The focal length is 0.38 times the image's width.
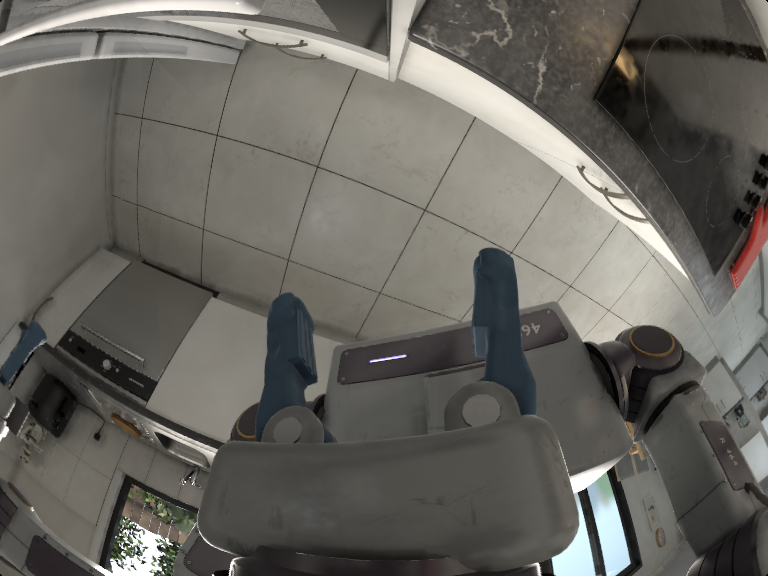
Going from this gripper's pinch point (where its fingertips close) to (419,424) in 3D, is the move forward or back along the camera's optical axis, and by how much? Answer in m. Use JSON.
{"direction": "forward", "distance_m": 0.122}

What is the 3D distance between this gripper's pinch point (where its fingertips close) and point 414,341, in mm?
218

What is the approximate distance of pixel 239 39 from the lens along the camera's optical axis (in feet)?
2.302

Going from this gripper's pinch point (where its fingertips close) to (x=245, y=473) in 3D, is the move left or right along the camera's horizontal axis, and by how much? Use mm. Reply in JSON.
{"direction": "left", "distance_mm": 29}

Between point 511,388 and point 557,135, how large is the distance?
21.03 inches

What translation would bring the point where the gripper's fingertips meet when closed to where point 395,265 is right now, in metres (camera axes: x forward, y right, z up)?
(1.293, 0.055, 0.112)

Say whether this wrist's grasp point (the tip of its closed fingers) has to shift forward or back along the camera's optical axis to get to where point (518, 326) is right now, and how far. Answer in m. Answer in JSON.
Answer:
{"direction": "back", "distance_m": 0.045}

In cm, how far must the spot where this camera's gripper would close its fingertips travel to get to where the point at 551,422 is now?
20.2

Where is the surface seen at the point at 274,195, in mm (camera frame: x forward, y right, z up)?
(1198, -496, 419)

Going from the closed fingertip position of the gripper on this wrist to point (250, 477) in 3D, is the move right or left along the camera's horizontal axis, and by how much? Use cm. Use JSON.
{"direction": "left", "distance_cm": 2.8}

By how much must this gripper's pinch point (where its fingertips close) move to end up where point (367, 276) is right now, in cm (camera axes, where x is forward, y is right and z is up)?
(133.2, -8.5, 5.9)

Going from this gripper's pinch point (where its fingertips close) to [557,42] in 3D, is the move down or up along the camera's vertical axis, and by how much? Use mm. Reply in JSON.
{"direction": "up", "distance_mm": 263}

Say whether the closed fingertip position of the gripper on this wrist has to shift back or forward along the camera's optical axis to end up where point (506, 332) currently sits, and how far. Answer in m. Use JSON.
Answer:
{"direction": "back", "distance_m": 0.045}

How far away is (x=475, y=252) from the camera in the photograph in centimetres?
136.1

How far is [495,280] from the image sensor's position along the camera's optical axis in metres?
0.096

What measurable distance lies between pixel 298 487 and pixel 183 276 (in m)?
1.871

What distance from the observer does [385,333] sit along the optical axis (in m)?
1.693

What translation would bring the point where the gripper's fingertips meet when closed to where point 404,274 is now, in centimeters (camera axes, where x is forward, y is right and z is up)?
(132.2, 10.1, 6.9)

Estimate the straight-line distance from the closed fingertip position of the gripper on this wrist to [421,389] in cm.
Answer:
18.7

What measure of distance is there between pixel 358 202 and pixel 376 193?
0.294 ft
